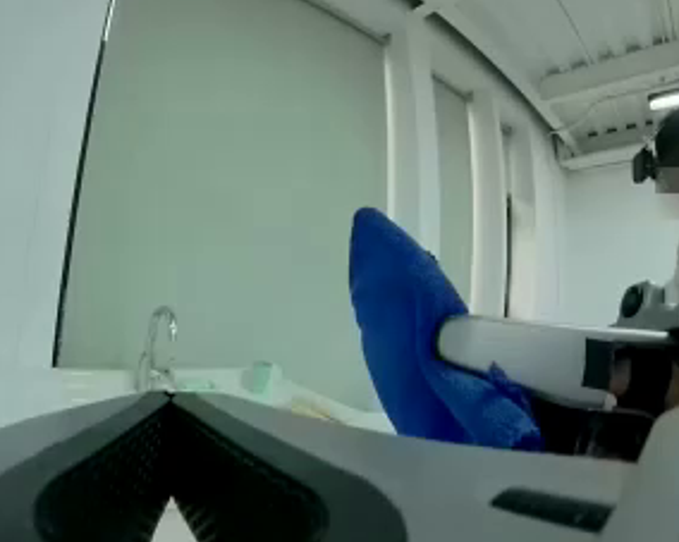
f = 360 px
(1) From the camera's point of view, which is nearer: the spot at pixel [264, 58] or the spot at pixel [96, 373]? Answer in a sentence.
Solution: The spot at pixel [96, 373] is closest.
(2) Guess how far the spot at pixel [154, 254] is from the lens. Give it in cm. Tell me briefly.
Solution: Somewhere near 110.7 centimeters.
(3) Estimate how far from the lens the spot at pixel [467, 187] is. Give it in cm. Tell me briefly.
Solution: 277.5 centimeters from the camera.
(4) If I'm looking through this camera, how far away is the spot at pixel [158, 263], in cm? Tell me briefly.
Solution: Roughly 112.2 centimeters from the viewpoint.
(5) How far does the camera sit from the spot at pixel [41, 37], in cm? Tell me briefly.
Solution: 64.7 centimeters, roughly.
